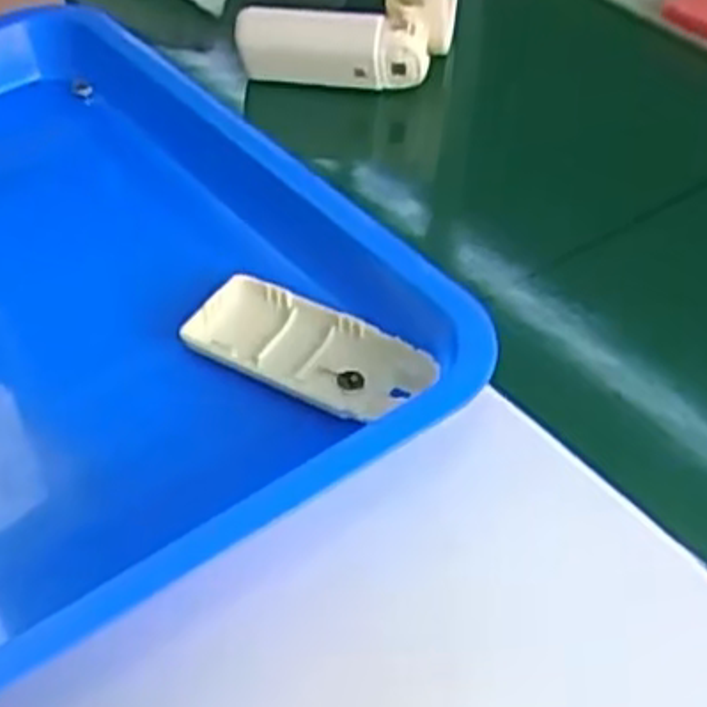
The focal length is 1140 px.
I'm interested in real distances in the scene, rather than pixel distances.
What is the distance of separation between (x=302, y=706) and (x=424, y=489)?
91 millimetres

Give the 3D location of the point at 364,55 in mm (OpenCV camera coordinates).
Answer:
(5, -158, 608)

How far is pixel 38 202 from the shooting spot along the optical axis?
69.1 cm

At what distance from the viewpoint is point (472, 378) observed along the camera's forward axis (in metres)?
0.417

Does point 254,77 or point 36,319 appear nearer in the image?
point 254,77

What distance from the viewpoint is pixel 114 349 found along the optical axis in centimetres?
76.2

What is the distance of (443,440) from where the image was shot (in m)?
0.417

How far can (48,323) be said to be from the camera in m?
0.777

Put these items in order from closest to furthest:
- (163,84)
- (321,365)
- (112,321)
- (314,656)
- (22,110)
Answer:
(314,656)
(321,365)
(163,84)
(22,110)
(112,321)

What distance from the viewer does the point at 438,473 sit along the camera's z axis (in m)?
0.415

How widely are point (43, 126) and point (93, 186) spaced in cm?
4.4

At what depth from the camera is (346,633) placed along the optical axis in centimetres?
40.8

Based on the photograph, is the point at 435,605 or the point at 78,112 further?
the point at 78,112

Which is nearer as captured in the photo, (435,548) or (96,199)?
(435,548)

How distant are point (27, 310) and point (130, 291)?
0.109 meters

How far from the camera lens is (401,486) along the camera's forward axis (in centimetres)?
40.9

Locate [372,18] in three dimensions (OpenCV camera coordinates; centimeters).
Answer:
(1.0, -17.8, 61.2)

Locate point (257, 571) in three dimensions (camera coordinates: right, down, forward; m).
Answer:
(-0.033, 0.076, 0.395)

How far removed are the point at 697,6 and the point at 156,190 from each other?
0.338 metres

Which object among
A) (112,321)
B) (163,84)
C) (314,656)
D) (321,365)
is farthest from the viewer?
(112,321)

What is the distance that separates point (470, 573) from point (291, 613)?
0.221 ft

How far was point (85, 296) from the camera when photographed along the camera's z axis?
74.0cm

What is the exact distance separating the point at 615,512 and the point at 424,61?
29.5 centimetres
